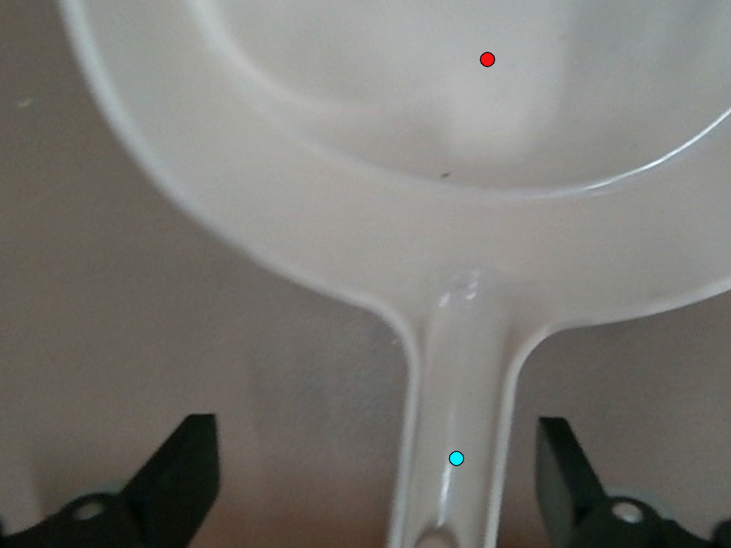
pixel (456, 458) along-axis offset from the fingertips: 0.9 cm
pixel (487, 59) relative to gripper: 3.3 cm right, 11.5 cm up and 3.6 cm forward
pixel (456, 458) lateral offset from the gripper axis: 2.3 cm right
